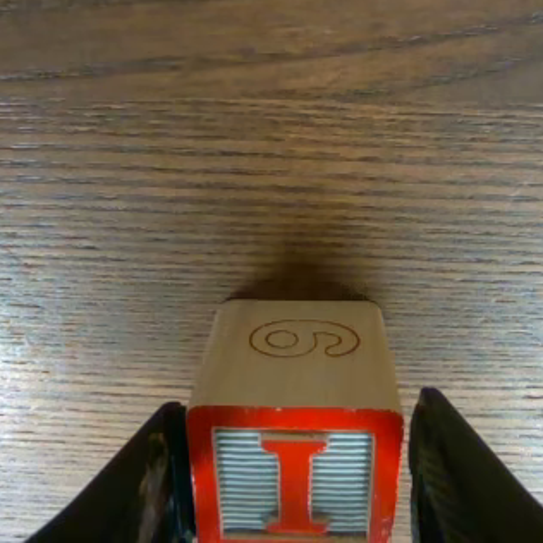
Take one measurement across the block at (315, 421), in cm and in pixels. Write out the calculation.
True size: about 3.0 cm
Opposite edges: (188, 421), (402, 421)
Size in the image = 402 - 188 = 214 px
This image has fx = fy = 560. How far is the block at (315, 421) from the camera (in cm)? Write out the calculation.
Depth = focal length * true size / size in the image = 560 * 3.0 / 214 = 7.9 cm
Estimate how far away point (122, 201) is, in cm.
9.9
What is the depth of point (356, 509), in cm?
8.3
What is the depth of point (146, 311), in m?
0.107
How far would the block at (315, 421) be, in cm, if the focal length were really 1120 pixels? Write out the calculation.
Depth = focal length * true size / size in the image = 1120 * 3.0 / 214 = 15.7 cm
